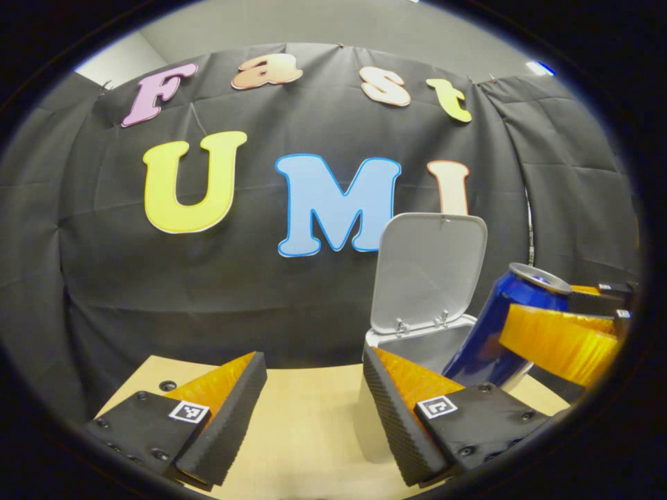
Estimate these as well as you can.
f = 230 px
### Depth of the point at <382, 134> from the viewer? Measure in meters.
~0.661m

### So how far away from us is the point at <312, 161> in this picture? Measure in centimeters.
~60.7cm

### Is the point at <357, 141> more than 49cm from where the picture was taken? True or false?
true

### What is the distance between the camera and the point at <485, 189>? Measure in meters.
~0.725m

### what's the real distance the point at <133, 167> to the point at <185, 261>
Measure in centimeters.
~43.4cm

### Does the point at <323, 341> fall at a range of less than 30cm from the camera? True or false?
false

